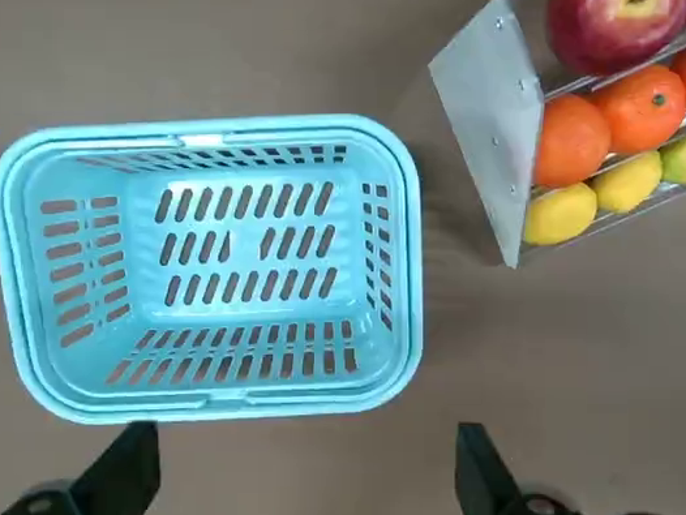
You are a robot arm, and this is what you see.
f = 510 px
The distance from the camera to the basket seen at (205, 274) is 56.6cm.
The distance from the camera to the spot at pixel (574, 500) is 62.5cm.
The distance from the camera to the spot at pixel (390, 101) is 54.6cm.
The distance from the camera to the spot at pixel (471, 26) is 39.4cm.
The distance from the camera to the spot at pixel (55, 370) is 40.9cm.
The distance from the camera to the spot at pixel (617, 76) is 34.6cm.
